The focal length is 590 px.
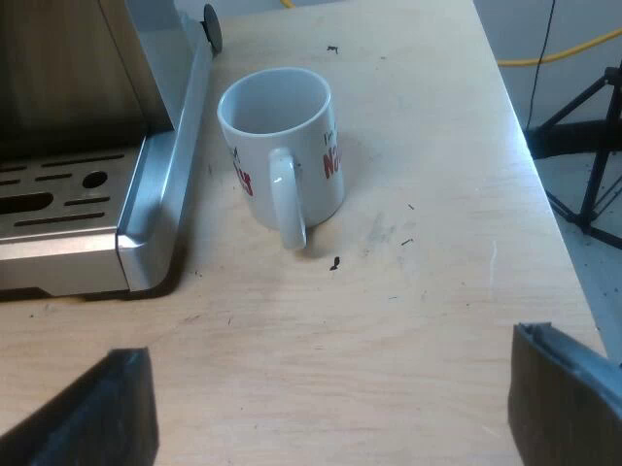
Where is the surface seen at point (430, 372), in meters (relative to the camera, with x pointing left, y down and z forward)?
(-0.068, 0.079, 0.367)

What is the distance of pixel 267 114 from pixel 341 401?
22.6 cm

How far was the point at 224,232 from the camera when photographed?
1.546 feet

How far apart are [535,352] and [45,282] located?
1.298ft

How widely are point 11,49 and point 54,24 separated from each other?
0.040 metres

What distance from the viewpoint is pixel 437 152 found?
50.1 cm

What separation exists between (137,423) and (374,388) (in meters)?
0.278

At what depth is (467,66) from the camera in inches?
22.77

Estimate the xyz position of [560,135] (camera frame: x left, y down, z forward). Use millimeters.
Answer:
(-576, -260, 1435)

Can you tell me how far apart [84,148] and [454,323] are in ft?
1.031

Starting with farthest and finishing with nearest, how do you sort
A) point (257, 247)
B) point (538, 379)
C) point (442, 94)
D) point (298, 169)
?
point (442, 94) > point (257, 247) > point (298, 169) > point (538, 379)

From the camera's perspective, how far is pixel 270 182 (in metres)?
0.388

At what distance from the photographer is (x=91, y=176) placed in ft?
1.477

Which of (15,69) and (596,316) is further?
(596,316)

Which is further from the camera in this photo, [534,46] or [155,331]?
[534,46]

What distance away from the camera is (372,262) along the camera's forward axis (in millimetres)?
431

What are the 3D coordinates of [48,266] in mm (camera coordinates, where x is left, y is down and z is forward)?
(186, 16, 410)

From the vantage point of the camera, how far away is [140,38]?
435 mm

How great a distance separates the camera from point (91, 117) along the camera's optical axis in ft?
1.547

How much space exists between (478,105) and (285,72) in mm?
193

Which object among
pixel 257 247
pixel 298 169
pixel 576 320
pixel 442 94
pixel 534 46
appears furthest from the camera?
pixel 534 46

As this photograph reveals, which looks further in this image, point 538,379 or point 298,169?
point 298,169

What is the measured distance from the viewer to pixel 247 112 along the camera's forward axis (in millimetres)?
449
